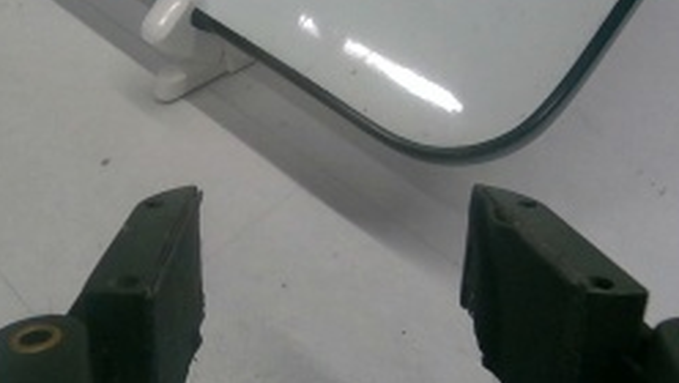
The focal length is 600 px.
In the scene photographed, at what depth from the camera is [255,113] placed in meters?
0.203

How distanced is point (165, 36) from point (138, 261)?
0.407 ft

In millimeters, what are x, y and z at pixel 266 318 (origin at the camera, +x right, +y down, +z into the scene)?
(-19, 33, 154)

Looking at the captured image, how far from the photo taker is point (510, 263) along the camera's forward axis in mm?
88

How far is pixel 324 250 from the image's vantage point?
17.0 cm

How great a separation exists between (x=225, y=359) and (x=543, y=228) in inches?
3.51

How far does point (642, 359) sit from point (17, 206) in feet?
0.532

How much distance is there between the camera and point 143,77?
0.210 metres

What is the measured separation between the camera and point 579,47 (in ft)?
0.478

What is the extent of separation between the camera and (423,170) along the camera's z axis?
0.633ft

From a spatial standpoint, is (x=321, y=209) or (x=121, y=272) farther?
(x=321, y=209)

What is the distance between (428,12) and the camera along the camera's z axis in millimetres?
160

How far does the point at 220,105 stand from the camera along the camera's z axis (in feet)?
0.668

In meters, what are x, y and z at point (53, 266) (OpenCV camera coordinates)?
(-0.079, 0.021, 0.156)

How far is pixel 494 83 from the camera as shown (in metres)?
0.151

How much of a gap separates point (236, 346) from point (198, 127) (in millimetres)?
80

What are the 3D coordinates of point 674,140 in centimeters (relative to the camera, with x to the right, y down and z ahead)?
(11.3, -1.7, 21.4)

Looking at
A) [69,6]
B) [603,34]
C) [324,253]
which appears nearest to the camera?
[603,34]

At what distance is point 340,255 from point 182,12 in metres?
0.089

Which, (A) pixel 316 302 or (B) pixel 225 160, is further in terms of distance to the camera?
(B) pixel 225 160

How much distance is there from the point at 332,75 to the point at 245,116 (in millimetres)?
47

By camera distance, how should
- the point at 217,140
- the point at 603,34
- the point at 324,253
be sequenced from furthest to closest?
the point at 217,140 → the point at 324,253 → the point at 603,34

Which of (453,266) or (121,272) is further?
(453,266)
